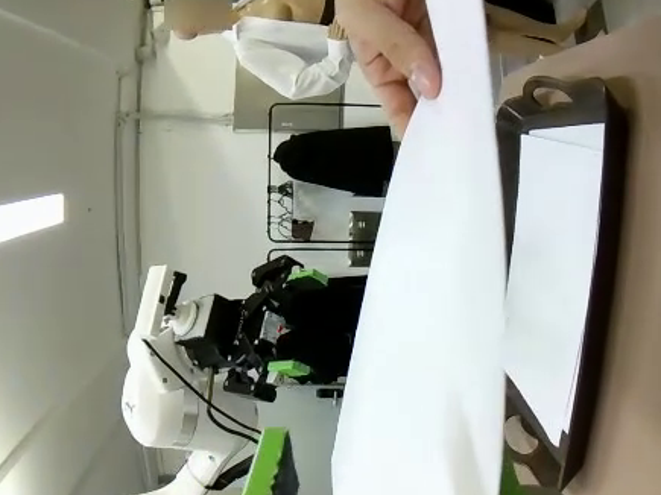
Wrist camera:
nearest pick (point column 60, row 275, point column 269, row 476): point column 269, row 476
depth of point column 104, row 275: 3.825 m
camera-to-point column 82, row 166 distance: 3.441 m
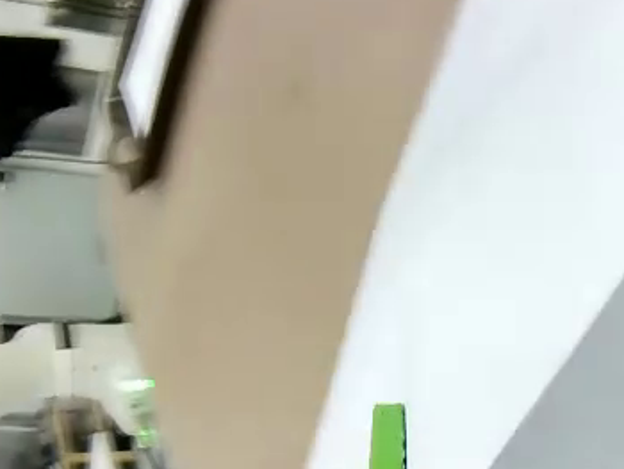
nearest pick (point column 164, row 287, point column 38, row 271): point column 164, row 287
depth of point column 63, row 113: 4.569 m
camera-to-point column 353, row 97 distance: 0.337 m
